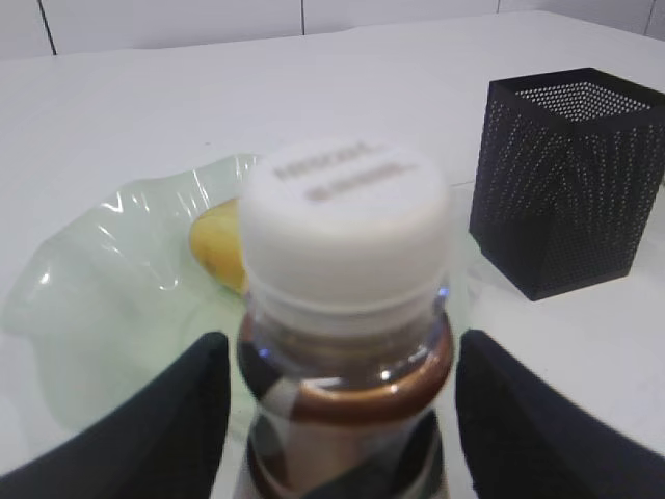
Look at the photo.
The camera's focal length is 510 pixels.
**Question:** Tell me the distance from the camera to point (422, 460).
**Answer:** Around 8.6 cm.

**Question:** Tell me the distance from the camera to point (109, 340).
**Answer:** Around 25.3 cm.

**Question:** Tell me the distance from the camera to point (449, 107).
**Answer:** Around 57.2 cm.

**Question:** Tell me the distance from the camera to point (564, 349).
**Answer:** Around 26.7 cm.

**Question:** Tell me the distance from the camera to point (629, 268).
**Answer:** Around 31.2 cm.

**Question:** Tell me the distance from the camera to point (159, 198).
**Answer:** Around 31.9 cm.

**Question:** From the camera, how far is point (615, 269)?
**Answer:** Around 30.8 cm.

